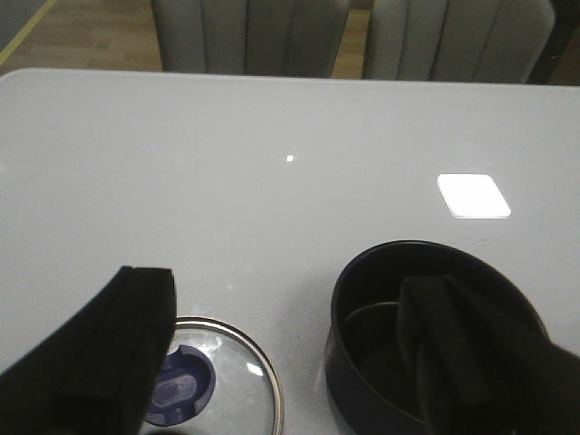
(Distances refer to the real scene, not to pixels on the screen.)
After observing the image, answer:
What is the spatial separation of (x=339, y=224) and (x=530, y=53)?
91.9 centimetres

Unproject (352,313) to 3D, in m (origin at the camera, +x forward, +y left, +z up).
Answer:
(0.437, -0.061, -0.114)

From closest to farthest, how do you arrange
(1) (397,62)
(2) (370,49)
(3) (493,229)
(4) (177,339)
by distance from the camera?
(4) (177,339) < (3) (493,229) < (2) (370,49) < (1) (397,62)

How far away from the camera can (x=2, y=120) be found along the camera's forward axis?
2.097ft

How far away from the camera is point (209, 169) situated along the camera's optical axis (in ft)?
1.973

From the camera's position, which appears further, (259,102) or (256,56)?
(256,56)

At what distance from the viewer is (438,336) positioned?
8.6 centimetres

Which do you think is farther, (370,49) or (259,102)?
(370,49)

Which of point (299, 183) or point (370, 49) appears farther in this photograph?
point (370, 49)

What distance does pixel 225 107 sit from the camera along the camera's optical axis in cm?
71.9

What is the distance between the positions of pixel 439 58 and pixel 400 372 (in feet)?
3.489

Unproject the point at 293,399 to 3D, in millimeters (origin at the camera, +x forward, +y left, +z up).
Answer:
(382, -2, -172)

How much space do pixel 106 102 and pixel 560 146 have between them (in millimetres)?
723

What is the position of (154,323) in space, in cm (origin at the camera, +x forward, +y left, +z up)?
(8.9, 2.7, -2.5)

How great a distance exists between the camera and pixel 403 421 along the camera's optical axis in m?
0.298

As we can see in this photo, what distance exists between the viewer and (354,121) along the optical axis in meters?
0.720

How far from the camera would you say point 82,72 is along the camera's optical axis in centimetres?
75.8

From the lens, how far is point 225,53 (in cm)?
120.9

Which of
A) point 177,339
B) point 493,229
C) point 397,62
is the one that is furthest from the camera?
point 397,62

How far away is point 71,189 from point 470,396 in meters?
0.563

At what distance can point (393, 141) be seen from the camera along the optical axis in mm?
687

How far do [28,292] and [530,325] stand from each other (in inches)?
17.83

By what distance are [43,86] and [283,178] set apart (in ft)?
1.403
